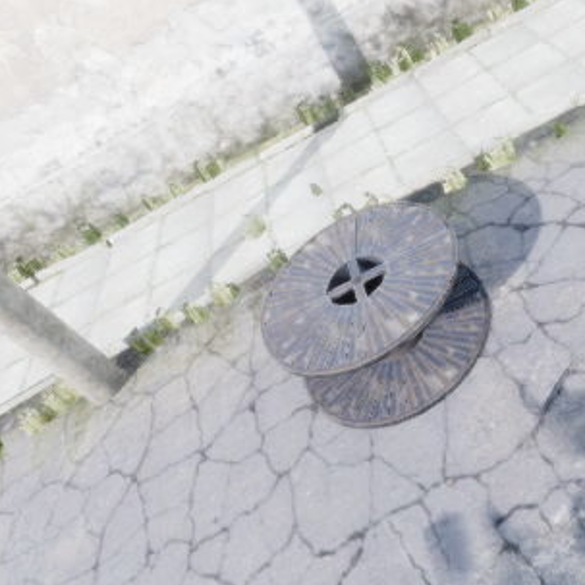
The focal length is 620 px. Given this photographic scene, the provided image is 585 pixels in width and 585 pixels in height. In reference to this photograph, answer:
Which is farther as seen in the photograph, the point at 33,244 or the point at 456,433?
the point at 33,244

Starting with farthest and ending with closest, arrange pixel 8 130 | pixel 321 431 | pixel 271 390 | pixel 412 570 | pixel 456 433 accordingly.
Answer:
pixel 8 130 → pixel 271 390 → pixel 321 431 → pixel 456 433 → pixel 412 570

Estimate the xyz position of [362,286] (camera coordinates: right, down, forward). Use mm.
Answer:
(681, -75, 5848)

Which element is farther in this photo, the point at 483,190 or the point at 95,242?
the point at 95,242

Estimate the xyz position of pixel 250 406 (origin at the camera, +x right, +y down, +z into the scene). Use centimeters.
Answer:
(-37, 114, 696)

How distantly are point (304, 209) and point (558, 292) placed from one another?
14.0 ft

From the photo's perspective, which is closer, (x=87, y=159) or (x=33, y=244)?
(x=87, y=159)

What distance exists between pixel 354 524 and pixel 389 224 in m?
2.71

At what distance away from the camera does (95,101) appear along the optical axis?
34.9ft

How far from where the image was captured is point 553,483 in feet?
15.0

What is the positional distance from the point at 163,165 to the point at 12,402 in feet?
14.5

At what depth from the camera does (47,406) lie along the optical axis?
912 cm

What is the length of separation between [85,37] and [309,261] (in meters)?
6.07

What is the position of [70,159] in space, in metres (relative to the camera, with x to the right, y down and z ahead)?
(-3.67, -2.36, 11.28)

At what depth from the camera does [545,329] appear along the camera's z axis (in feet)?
17.8

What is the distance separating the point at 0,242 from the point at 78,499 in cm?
633

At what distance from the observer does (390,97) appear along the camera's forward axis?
9865 mm

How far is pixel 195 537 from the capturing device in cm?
624

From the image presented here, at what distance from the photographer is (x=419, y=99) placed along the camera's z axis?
9.38 meters

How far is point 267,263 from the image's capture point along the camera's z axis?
8.46 metres

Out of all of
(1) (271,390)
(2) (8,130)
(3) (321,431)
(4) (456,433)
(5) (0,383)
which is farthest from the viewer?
(2) (8,130)

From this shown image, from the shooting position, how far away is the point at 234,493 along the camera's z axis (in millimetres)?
6314

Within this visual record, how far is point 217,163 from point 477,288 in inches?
257
